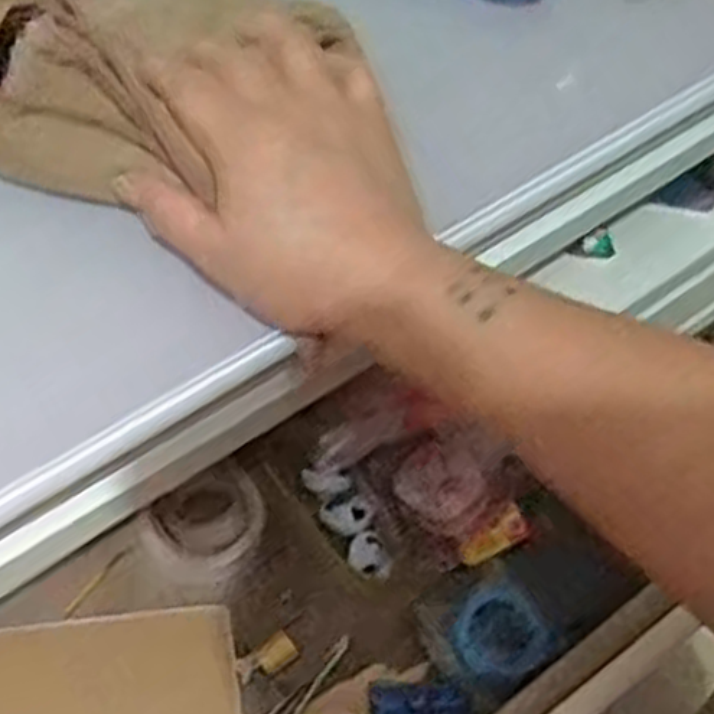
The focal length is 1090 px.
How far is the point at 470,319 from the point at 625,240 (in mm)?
550

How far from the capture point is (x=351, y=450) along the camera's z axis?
1.907 feet

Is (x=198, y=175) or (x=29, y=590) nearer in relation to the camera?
(x=198, y=175)

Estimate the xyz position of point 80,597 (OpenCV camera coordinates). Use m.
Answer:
(-0.142, 0.123, 0.547)

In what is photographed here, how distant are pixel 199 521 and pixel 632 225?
1.521 feet

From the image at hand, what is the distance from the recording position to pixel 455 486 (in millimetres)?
591

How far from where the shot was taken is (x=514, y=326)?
35.9 cm

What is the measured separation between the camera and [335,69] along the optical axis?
440 millimetres

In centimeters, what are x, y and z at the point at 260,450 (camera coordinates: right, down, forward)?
(-5.2, 5.0, 58.5)

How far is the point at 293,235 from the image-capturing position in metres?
0.399

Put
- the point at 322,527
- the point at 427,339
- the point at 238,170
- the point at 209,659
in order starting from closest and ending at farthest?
the point at 427,339
the point at 238,170
the point at 209,659
the point at 322,527

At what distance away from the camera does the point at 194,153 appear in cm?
41.2

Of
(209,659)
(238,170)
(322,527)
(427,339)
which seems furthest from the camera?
(322,527)

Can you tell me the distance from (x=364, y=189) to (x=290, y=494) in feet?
0.743

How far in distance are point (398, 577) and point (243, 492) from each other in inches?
3.65

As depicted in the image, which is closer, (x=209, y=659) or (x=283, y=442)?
(x=209, y=659)

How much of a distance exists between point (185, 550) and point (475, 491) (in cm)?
15.7

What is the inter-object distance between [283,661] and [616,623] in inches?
7.47

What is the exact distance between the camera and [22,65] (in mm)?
402

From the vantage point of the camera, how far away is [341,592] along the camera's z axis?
0.566m

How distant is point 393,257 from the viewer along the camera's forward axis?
38.6 cm

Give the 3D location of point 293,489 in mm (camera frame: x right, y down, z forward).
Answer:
(-34, 71, 583)
